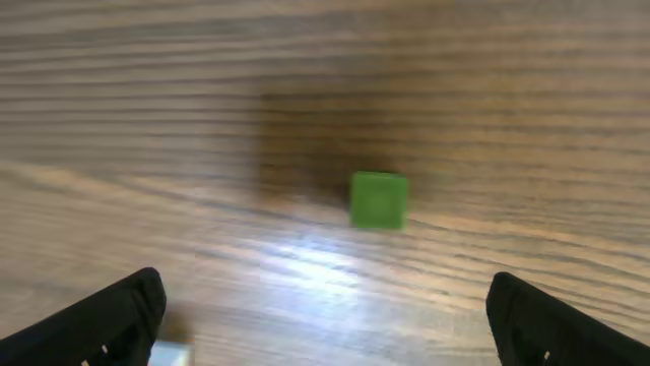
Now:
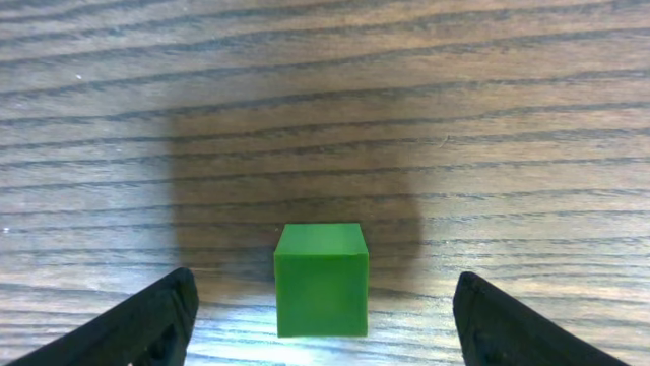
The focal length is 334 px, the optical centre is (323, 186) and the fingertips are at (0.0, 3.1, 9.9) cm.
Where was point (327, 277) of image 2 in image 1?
[382, 191]
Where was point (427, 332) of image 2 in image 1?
[439, 254]
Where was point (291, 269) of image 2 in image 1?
[363, 184]
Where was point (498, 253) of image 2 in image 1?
[488, 203]
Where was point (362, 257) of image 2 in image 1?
[402, 182]
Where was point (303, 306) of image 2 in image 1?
[367, 208]
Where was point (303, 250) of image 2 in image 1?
[369, 175]
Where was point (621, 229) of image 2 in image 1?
[572, 194]
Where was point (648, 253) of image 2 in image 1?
[590, 212]
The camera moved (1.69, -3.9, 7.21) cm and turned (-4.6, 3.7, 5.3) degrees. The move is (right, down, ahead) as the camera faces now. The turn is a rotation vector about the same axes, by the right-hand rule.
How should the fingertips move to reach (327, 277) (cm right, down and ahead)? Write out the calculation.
In image 1: (382, 191)
Lens distortion: small
With the camera's turn undone = (382, 191) rotated by (4.6, -3.7, -5.3) degrees = (359, 160)
Parallax in y = 160 - 277 = -117 px
Pixels from centre = 160 - 186 = -26 px
Depth = (focal length × move down - pixels from centre × move ahead) / parallax = (334 × (-3.9) - (-26) × 7.21) / (-117) = (-1302.6 - (-187.46)) / (-117) = -1115.14 / (-117) = 9.5 cm
Right of the camera = (x - centre x) × depth / focal length = (327 - 323) × 9.5 / 334 = 0.1 cm
Down from the camera = (y - centre y) × depth / focal length = (277 - 186) × 9.5 / 334 = 2.6 cm
From the fingertips = (right, down, depth) - fingertips = (0.1, 2.6, 9.5) - (0.0, 3.1, 9.9) = (0.1, -0.5, -0.4) cm
If I closed now, would that point be between the fingertips? yes
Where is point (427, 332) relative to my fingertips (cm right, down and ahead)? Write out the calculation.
In image 1: (439, 254)
Lens distortion: small
With the camera's turn undone = (439, 254) rotated by (4.6, -3.7, -5.3) degrees = (418, 216)
Parallax in y = 216 - 332 = -116 px
Pixels from centre = 216 - 186 = 30 px
Depth = (focal length × move down - pixels from centre × move ahead) / parallax = (334 × (-3.9) - 30 × 7.21) / (-116) = (-1302.6 - 216.3) / (-116) = -1518.9 / (-116) = 13.1 cm
Right of the camera = (x - centre x) × depth / focal length = (427 - 323) × 13.1 / 334 = 4.1 cm
Down from the camera = (y - centre y) × depth / focal length = (332 - 186) × 13.1 / 334 = 5.7 cm
From the fingertips = (right, down, depth) - fingertips = (4.1, 5.7, 13.1) - (0.0, 3.1, 9.9) = (4.1, 2.6, 3.2) cm
If I closed now, would that point be between the fingertips? no
